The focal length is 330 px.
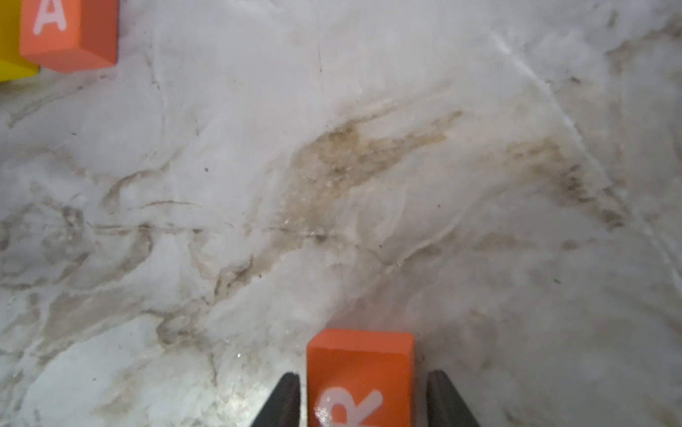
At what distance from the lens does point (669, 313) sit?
81 mm

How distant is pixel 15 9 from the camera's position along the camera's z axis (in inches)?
5.57

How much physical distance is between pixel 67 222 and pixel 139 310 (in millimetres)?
49

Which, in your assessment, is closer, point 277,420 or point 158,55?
point 277,420

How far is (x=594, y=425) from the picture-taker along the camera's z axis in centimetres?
8.7

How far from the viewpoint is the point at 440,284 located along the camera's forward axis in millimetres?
99

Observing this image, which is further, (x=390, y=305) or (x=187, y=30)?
(x=187, y=30)

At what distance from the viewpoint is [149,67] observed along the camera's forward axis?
0.13 m

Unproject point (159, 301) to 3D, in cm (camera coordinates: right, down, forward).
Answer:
(-6.7, 3.0, 13.0)

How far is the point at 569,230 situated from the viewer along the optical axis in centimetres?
8.8

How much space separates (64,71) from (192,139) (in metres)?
0.07

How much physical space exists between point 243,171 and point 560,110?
0.10 meters

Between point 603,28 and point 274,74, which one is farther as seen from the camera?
point 274,74

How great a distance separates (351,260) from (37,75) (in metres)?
0.16

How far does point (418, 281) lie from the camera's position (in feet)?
0.33

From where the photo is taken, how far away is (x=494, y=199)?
0.09 m

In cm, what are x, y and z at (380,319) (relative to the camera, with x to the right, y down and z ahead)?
(1.3, 3.1, 10.5)
